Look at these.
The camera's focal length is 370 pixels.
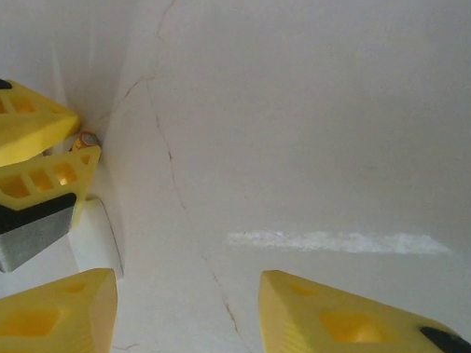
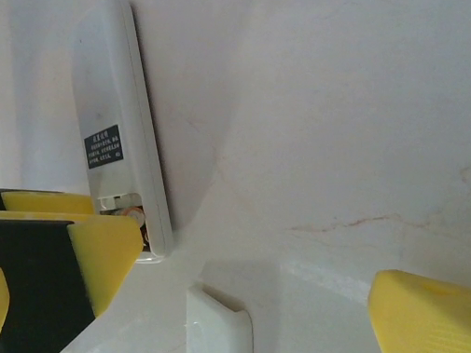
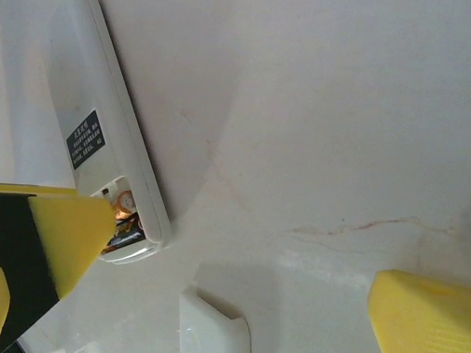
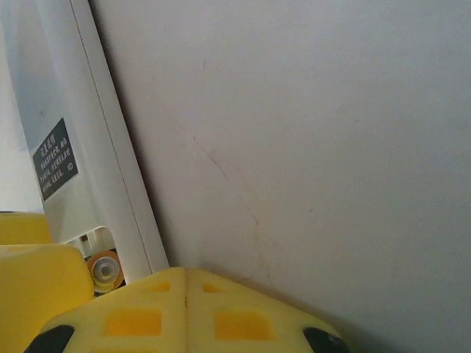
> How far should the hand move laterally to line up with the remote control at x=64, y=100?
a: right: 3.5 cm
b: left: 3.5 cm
b
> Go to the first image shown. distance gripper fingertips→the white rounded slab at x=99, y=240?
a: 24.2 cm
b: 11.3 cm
b
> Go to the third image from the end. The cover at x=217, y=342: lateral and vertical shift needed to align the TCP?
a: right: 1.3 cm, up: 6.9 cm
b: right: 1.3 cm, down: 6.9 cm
b
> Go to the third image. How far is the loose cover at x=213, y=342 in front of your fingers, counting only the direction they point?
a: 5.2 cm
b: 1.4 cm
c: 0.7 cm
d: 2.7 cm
d
